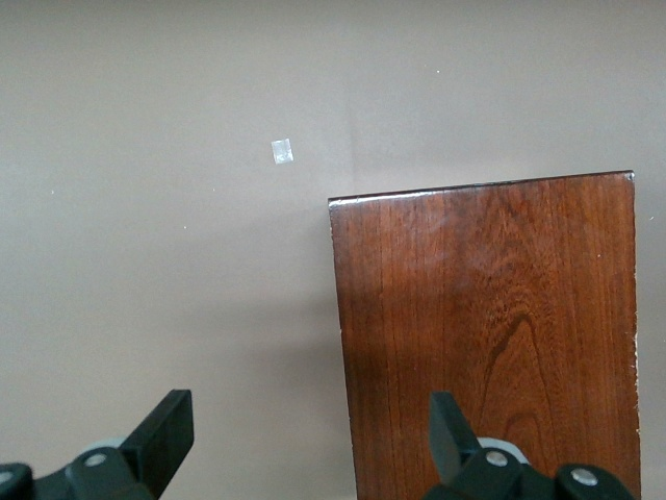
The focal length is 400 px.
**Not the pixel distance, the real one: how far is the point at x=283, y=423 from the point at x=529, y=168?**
0.487 metres

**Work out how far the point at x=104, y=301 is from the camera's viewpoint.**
0.553 metres

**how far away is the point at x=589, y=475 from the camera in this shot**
0.095 metres

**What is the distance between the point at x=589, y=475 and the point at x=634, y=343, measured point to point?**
0.320 metres

